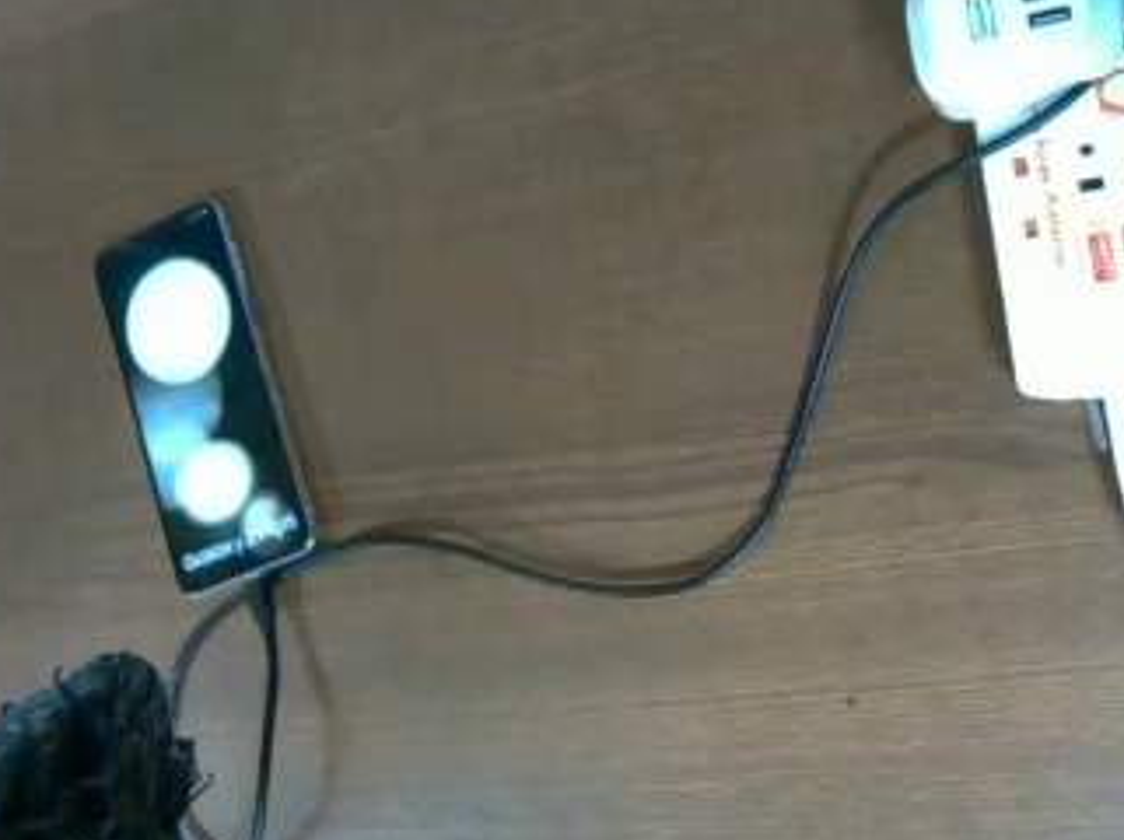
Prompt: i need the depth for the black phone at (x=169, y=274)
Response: 50.7 cm.

